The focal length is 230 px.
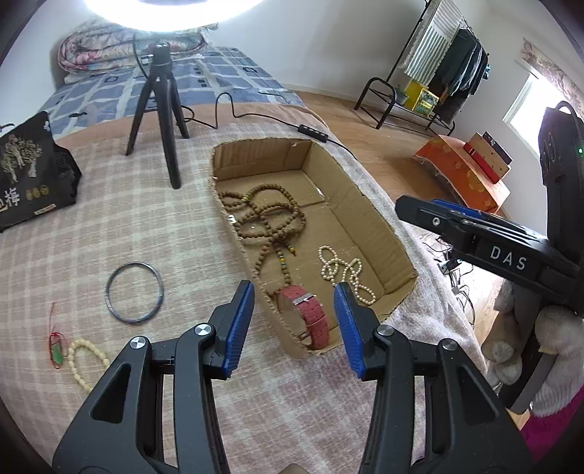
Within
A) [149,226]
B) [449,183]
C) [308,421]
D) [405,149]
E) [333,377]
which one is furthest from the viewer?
[405,149]

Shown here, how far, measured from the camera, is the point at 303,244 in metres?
0.284

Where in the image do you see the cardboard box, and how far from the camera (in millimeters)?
[365, 204], 286 millimeters

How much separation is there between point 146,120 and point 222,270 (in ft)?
1.222

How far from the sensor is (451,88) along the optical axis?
1.368m

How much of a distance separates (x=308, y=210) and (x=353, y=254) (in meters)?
0.088

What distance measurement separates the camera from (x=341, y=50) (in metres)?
1.373

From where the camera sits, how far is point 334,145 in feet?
1.565

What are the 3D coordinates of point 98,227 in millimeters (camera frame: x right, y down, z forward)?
(-247, -3, 207)

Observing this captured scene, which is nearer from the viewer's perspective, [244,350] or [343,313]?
[343,313]

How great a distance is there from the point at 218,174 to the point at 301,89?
1734mm

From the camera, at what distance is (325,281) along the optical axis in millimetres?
259

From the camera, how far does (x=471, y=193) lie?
1130 millimetres

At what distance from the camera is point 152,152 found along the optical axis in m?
0.309

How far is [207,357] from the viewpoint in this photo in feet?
0.217

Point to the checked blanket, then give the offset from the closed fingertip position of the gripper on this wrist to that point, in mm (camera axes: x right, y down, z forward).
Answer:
(128, 226), offset (-203, -39, 94)

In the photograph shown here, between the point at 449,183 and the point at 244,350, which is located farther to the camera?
the point at 449,183

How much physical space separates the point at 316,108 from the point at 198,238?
5.049 feet

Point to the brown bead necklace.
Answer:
[266, 219]

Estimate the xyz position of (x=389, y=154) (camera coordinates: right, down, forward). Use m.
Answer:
(0.653, -0.508, 1.363)

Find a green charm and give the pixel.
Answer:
(57, 346)

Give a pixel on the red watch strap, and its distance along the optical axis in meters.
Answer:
[310, 317], 0.169 meters

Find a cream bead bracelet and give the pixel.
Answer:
(86, 359)
